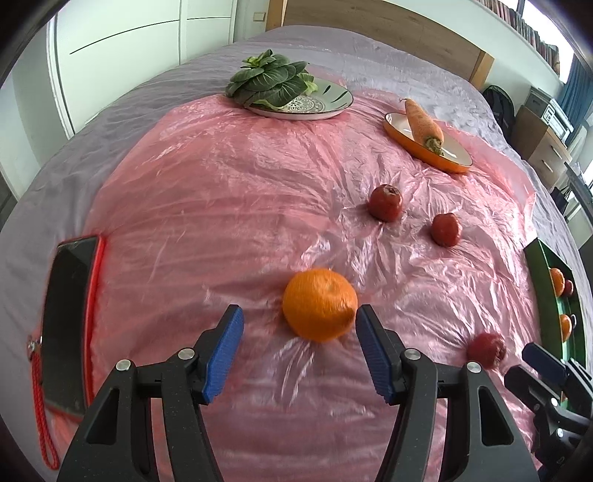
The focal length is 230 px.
Quick one: the point at <267, 423> nearer the lens than the point at <390, 125>?
yes
If you measured from the camera, how much farther would the point at <363, 71> be than the point at <159, 345>? Tell me briefly.
Depth difference is 42 centimeters.
Let me know the depth of the point at <367, 228>. Tell me briefly.
Its depth is about 18 centimeters.
Please tell me the depth of the point at <251, 241> as seen from the camera. Tell me briefly.
Its depth is about 15 centimeters.
Depth to the point at <474, 253>, please. Tell me briefly.
Around 18 centimeters.
